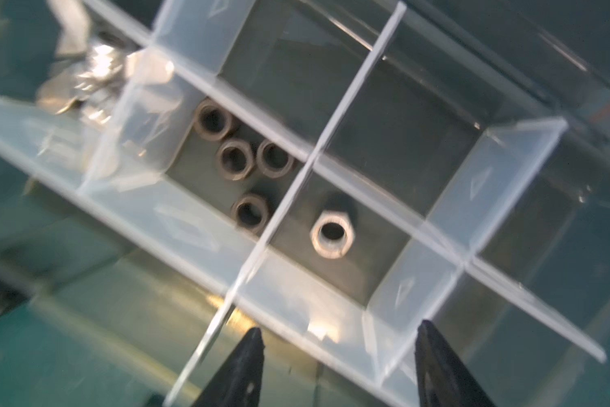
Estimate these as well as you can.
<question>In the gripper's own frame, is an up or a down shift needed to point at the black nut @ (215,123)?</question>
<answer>up</answer>
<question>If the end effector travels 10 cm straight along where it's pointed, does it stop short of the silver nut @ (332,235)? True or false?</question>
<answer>false</answer>
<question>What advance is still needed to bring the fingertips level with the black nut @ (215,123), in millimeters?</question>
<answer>93 mm</answer>
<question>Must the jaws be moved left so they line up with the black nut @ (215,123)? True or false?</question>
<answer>true</answer>
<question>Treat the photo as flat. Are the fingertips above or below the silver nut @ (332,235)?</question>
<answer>below</answer>
